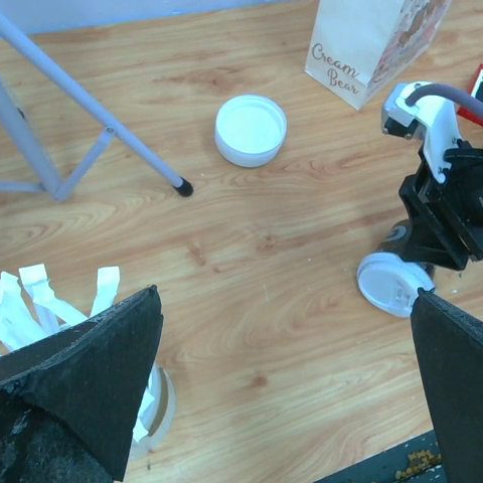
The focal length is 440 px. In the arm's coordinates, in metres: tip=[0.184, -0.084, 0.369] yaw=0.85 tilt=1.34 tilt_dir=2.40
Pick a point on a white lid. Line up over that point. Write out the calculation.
White lid: pixel (390, 279)
Where the gripper would land: (249, 405)
Offset right in the image ≈ 0.148 m
Offset up in the image ≈ 0.130 m
Image right, in the arm's axes = (cos(yaw), sin(yaw)) = (cos(0.85), sin(0.85)) = (0.660, 0.751)
Image up, in the arm's axes = (-sin(yaw), cos(yaw)) = (-0.751, 0.660)
Move = offset right * image right + offset up * image up = 0.148 * (0.660, 0.751) + 0.130 * (-0.751, 0.660) = (0.000, 0.197) m
Goal = tip + move = (0.184, -0.084) + (0.000, 0.197) = (0.184, 0.113) m
Length of the move = sqrt(0.000^2 + 0.197^2) = 0.197 m
Lined up to begin with (within 0.02 m)? 0.197 >= 0.02, so no
